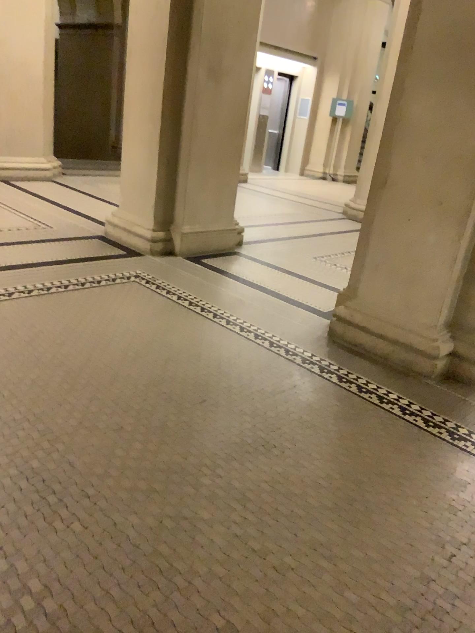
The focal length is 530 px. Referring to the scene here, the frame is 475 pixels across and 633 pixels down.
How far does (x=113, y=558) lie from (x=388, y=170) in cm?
247

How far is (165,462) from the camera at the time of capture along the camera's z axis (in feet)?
6.49

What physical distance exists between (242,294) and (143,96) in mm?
1987

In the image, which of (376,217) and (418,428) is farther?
(376,217)

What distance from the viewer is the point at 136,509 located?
173 cm

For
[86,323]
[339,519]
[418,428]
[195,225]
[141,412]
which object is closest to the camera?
[339,519]

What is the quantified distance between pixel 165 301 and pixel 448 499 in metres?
2.17

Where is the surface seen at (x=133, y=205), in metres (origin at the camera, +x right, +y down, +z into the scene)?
(-0.95, -0.96, 4.84)

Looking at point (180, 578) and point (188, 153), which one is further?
point (188, 153)

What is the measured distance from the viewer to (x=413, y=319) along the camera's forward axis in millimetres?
3064

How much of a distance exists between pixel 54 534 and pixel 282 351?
67.8 inches

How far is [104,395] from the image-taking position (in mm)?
2355

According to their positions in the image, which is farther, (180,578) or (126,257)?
(126,257)

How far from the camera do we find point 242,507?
1812mm

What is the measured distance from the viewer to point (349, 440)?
89.6 inches

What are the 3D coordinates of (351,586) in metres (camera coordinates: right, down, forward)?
(0.34, 0.81, 1.55)

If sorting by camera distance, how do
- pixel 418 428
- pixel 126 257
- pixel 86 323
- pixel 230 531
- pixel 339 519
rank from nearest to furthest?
pixel 230 531 < pixel 339 519 < pixel 418 428 < pixel 86 323 < pixel 126 257

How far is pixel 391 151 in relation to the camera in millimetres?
3020

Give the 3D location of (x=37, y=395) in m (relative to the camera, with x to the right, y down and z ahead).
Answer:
(-0.87, 0.37, 2.29)

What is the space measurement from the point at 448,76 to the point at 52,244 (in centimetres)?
322

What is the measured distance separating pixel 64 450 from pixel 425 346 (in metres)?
2.04

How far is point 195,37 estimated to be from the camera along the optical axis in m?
4.18

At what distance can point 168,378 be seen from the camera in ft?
8.46
